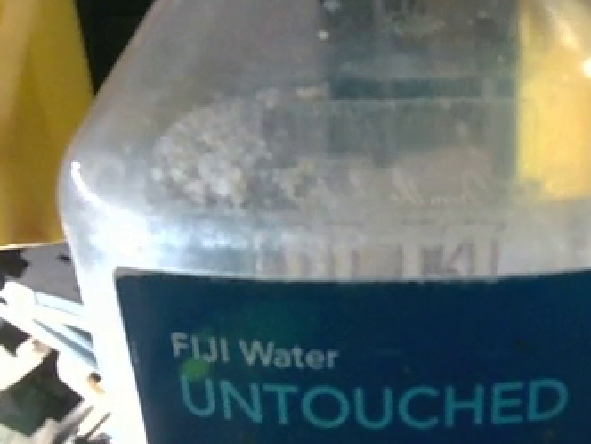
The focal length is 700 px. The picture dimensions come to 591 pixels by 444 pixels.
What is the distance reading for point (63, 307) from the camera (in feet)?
1.540

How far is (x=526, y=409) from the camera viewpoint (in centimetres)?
4.6

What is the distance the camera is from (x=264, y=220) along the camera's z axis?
0.157ft

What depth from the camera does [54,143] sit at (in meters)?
0.106

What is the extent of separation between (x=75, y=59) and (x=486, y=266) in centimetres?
10.2

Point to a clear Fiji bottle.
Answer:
[420,202]

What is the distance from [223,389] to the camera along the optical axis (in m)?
0.049

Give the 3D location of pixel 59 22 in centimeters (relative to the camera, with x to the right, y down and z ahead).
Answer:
(-3.7, -3.1, 12.0)

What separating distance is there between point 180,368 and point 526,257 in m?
0.025

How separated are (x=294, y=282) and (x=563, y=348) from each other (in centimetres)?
1.9

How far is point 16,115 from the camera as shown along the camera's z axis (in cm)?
9.1

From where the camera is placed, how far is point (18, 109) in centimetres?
9.2

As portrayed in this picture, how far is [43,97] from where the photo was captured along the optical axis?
0.104 meters

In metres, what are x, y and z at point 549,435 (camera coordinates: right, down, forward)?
(0.018, 0.015, 0.046)
